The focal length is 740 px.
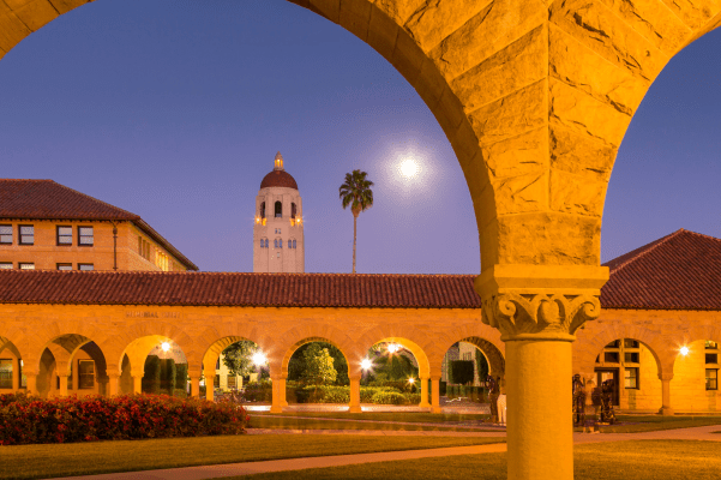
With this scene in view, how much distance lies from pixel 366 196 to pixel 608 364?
4084 cm

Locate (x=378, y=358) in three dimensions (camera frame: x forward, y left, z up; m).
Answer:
(58.62, -1.43, -9.42)

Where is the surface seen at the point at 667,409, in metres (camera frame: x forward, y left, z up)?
(30.48, -12.68, -7.01)

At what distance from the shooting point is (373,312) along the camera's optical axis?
31131 millimetres

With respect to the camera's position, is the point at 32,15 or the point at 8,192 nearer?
the point at 32,15

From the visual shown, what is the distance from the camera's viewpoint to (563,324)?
4786mm

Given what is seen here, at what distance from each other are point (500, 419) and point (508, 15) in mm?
20764

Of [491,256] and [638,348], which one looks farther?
[638,348]

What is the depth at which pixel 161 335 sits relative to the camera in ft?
102

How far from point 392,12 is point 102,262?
44.8m

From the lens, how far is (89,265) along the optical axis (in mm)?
46673

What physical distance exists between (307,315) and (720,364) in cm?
1967

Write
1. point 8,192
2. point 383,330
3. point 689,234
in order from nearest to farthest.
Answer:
point 383,330 < point 689,234 < point 8,192

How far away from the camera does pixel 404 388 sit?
50.1 m

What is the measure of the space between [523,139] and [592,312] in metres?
1.23

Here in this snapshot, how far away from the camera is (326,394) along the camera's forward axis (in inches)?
1646

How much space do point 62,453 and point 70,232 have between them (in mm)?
34973

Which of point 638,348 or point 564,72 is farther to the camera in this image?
point 638,348

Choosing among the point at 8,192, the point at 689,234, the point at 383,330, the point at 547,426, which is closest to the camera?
the point at 547,426

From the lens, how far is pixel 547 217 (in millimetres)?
4805

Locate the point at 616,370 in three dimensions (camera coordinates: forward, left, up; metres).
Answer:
(35.20, -12.17, -6.21)

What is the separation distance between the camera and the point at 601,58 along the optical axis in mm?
4878

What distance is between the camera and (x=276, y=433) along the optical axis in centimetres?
1935
